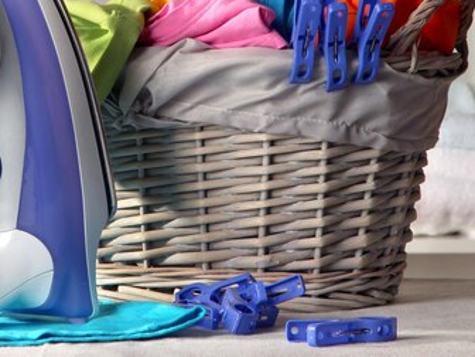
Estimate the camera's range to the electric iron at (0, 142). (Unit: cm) 143.1 cm.
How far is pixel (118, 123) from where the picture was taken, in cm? 150.4 cm.
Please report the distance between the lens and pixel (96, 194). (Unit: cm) 144.1 cm.
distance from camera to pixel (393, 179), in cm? 152.1 cm.
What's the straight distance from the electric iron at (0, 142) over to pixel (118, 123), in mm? 112 mm.
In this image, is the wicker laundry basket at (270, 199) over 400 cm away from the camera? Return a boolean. False
